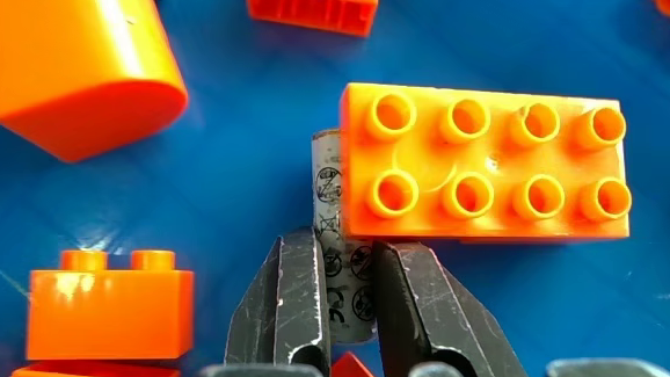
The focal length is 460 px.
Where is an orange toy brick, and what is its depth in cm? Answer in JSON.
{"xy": [454, 164], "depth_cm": 9.7}
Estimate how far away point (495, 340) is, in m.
0.07
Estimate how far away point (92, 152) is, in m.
0.12
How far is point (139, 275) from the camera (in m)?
0.10
